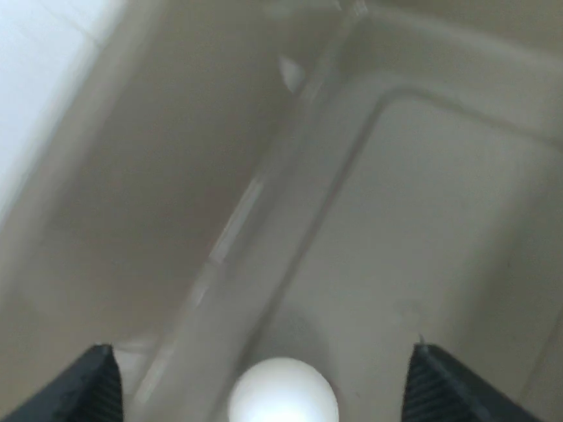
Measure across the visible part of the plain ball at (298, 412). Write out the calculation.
Real size ≈ 4.5 cm
Edges: (228, 412), (338, 412)
Apparent size = 338 − 228 = 110 px
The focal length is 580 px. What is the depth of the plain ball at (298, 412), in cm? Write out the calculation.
Depth = focal length × real size / apparent size = 580 × 4.5 / 110 = 23.7 cm
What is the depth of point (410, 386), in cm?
11.2
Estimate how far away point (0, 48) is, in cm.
16.1
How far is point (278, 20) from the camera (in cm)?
23.9
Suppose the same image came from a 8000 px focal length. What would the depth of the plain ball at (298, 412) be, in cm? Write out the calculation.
Depth = focal length × real size / apparent size = 8000 × 4.5 / 110 = 327.3 cm
